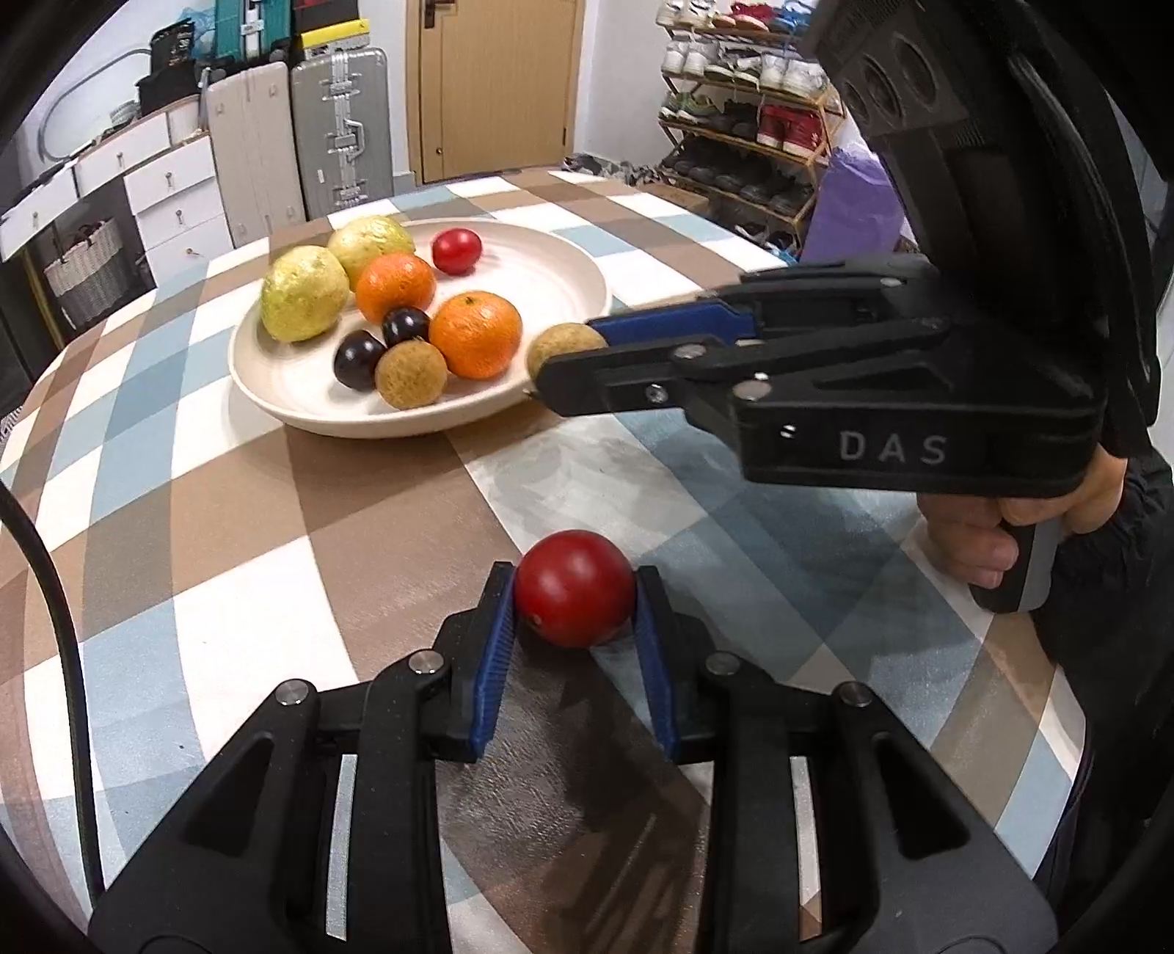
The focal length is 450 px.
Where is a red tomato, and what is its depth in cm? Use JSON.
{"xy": [572, 584], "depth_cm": 10.5}
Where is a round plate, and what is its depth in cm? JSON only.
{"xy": [548, 276], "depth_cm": 25.4}
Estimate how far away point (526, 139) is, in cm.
196.3
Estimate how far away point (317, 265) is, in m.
0.18
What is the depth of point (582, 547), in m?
0.11
